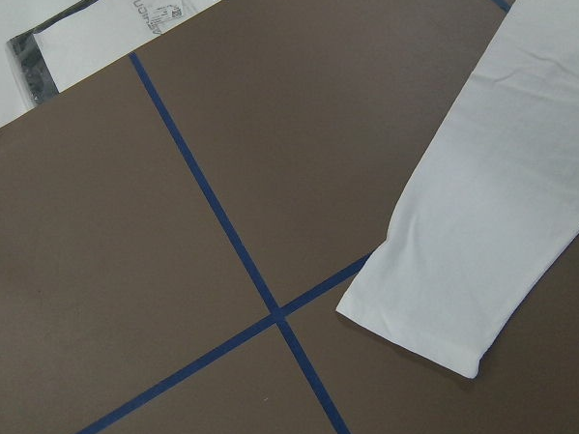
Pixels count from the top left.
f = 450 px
### In three-dimensional space, how far apart are the spot at pixel (x=142, y=107) and the spot at pixel (x=362, y=167), in centimetres?
Estimated: 27.7 cm.

### How far off is the spot at pixel (x=1, y=83) from whoever took this picture, in centimetres?
I'd estimate 75.1 cm.

### how far away is the spot at pixel (x=258, y=76) from the camera in this shot
Use centimetres.
Approximately 53.4 cm.

